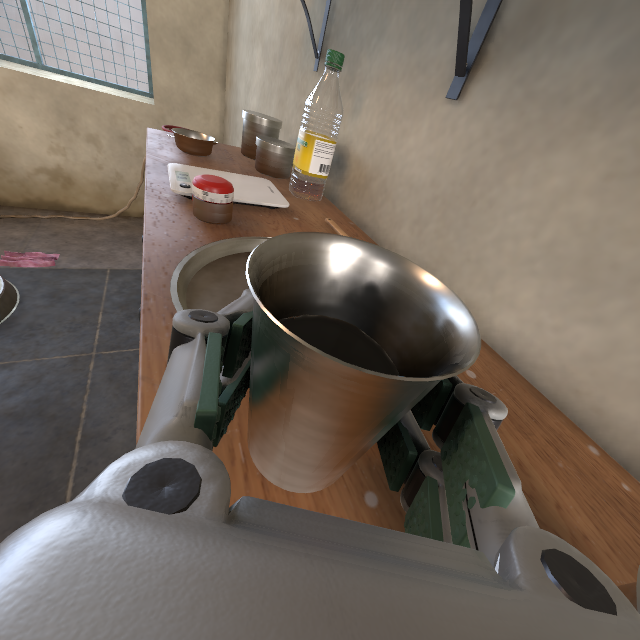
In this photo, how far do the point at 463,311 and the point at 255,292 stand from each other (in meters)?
0.071

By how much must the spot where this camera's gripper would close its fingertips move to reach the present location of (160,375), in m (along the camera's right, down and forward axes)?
(-0.130, 0.020, 0.097)

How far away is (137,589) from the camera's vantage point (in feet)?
0.076

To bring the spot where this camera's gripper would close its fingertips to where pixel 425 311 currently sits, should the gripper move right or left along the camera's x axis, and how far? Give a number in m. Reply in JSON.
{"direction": "right", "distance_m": 0.040}

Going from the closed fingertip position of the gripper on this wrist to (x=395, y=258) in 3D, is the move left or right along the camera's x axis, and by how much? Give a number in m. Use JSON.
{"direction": "right", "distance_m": 0.030}

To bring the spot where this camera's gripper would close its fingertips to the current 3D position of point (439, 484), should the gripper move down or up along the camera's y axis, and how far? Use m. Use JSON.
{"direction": "down", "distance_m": 0.029}

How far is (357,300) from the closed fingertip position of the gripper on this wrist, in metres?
0.038

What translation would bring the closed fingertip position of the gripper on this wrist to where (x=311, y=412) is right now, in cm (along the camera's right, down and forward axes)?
(-0.4, 0.2, -4.7)

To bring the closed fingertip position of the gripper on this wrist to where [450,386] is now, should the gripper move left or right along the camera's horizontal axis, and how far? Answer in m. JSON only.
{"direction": "right", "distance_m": 0.042}

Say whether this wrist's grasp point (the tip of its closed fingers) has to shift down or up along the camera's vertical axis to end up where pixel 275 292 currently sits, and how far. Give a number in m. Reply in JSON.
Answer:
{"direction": "up", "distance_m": 0.036}

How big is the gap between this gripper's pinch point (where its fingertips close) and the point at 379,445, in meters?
0.041

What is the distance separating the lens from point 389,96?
53.0 cm

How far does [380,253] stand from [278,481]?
0.358ft

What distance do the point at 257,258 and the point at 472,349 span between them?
70 mm

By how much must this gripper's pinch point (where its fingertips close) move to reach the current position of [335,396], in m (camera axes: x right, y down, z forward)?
(0.002, -0.005, -0.055)

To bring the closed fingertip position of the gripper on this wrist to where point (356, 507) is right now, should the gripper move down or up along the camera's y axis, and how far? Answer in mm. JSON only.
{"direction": "down", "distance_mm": 102}

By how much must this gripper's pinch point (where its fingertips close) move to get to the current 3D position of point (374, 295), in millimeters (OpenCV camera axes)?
(23, -36, 0)

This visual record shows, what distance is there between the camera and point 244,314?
0.320 feet

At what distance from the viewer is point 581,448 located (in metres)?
0.286

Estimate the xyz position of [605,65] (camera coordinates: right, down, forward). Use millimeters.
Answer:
(282, -251, 275)
